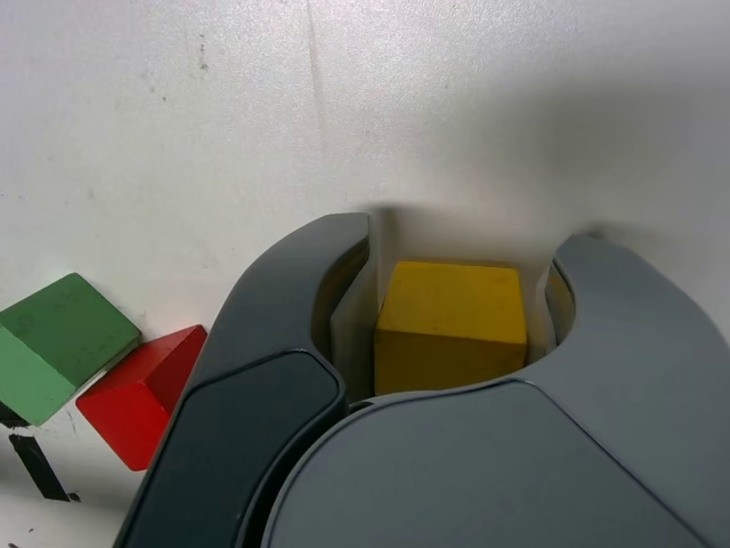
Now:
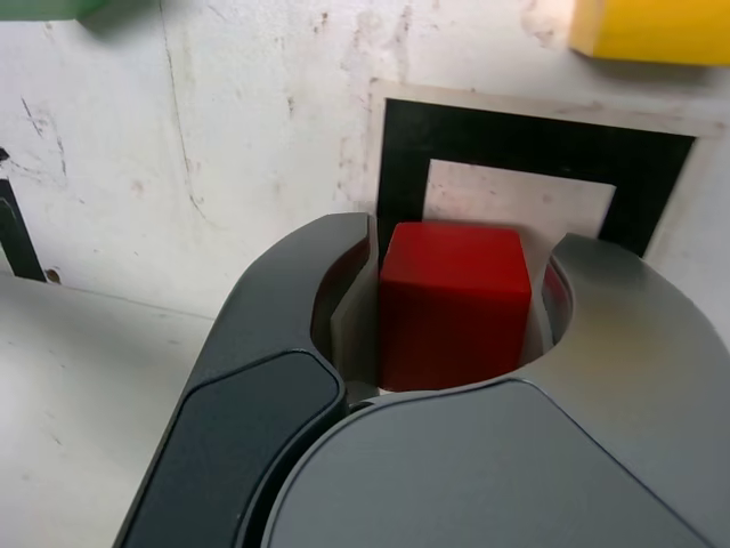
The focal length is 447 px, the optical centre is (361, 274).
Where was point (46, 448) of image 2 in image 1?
out of view
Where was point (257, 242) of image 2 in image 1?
hidden
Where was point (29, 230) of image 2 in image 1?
[52, 467]
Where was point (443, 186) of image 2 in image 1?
hidden
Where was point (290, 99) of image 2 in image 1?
hidden
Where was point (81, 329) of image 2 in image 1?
[101, 532]
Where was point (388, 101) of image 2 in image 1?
hidden
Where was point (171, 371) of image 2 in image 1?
out of view
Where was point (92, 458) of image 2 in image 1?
out of view
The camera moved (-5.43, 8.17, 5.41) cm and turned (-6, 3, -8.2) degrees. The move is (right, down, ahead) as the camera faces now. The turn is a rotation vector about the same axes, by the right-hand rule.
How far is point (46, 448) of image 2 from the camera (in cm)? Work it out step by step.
Match in image 1: out of view, so can't triangulate
Estimated depth: about 31.9 cm
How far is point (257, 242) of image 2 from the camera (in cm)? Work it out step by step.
Match in image 1: hidden, so can't triangulate
Estimated depth: about 18.7 cm
